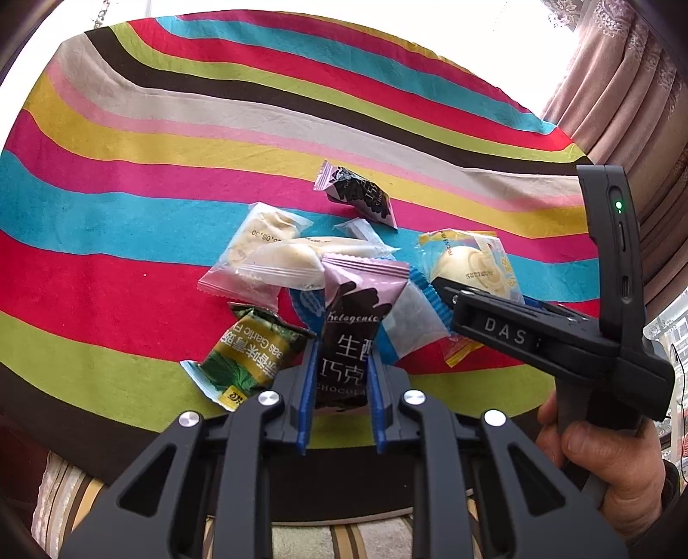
What is the Euclidean distance between the striped cloth @ (129, 172) and the green packet @ (250, 356)?
Roughly 22.4cm
hey which is further back, the chocolate packet @ (351, 340) or the striped cloth @ (129, 172)
The striped cloth
So how far is the chocolate packet @ (351, 340) from the spot at (173, 87)?
Roughly 37.9cm
